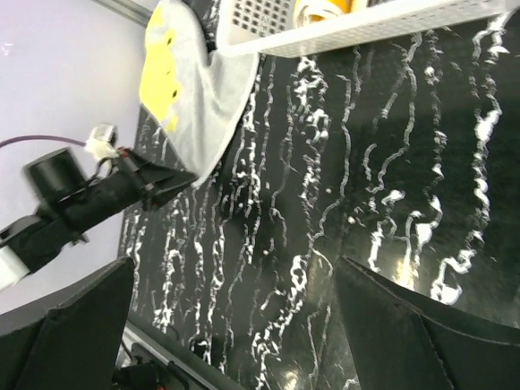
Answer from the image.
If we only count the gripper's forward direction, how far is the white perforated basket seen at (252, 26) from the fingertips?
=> 414 mm more.
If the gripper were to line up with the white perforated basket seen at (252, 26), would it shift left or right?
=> Right, that's it.
